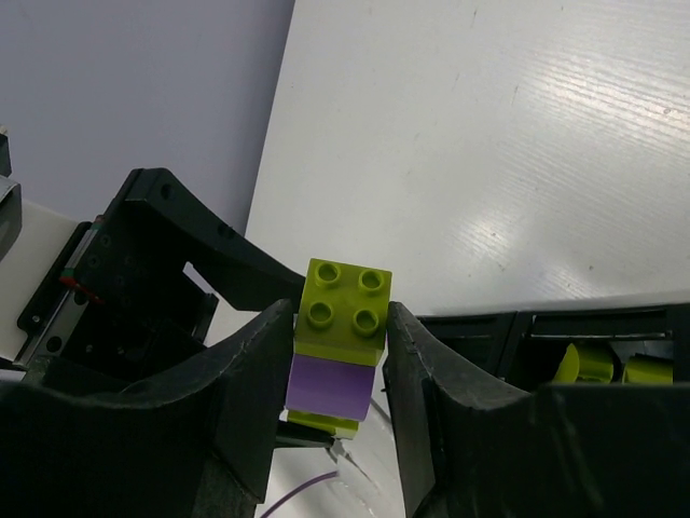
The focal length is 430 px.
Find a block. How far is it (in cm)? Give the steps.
Pixel: (343, 307)
Endpoints: (336, 359), (352, 266)
Size in the image = √((352 − 336)² + (359 − 266)²) = 94 px
Actual size ≈ 3.4 cm
Distance from the camera = focal length × actual size ÷ size in the image = 430 × 3.4 ÷ 94 = 15.6 cm
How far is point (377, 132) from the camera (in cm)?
48.6
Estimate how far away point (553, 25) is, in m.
0.334
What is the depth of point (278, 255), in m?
0.667
